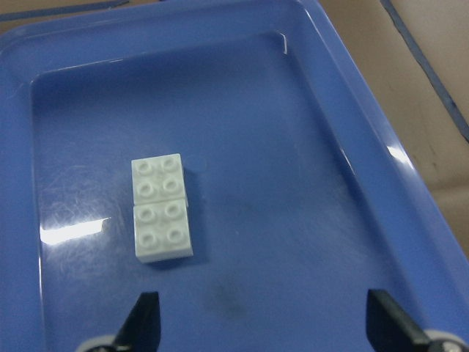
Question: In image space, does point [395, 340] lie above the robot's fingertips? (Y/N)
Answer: N.

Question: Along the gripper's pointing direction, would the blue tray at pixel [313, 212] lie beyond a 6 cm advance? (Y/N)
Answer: Y.

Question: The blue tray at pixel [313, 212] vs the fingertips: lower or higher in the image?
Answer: Higher.

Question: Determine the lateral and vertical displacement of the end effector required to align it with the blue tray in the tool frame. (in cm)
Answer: Right by 4 cm / up by 3 cm.

